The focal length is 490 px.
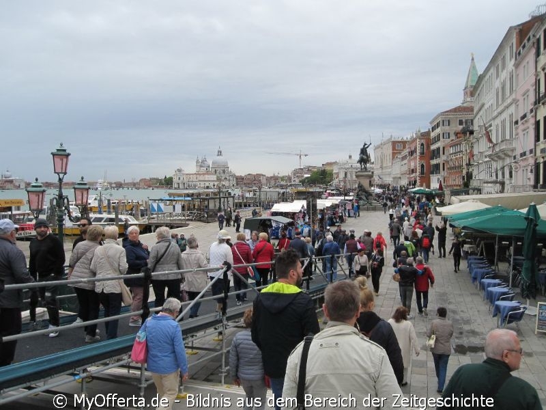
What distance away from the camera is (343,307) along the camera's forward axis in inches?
115

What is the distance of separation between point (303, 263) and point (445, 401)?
7.70 meters

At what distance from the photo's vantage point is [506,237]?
17781mm

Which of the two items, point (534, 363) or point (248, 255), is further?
point (248, 255)

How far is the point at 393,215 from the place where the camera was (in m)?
32.9

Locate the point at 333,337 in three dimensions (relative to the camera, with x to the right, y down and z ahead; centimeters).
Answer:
(35, 77, 281)

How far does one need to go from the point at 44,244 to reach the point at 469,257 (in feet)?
46.5

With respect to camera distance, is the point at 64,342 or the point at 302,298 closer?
the point at 302,298

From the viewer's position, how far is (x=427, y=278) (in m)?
11.2

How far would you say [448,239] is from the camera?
2822cm

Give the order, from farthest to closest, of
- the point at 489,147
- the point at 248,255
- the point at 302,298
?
the point at 489,147 > the point at 248,255 > the point at 302,298

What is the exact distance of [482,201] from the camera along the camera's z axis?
21531 millimetres

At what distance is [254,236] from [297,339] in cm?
956

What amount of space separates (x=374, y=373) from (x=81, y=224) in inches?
327

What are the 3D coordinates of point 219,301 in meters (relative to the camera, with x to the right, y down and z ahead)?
(-0.88, 1.58, 7.98)

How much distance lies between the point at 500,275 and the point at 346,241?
509 cm

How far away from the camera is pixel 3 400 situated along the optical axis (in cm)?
459

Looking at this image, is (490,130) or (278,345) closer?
(278,345)

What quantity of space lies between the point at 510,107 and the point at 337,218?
1584 cm

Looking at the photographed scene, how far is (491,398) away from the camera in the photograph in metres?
2.96

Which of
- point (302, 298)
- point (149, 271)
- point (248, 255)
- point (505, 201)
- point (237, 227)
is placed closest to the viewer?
point (302, 298)

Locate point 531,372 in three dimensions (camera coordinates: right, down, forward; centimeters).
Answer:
(402, 261, 755)

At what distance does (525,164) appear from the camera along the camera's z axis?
1286 inches
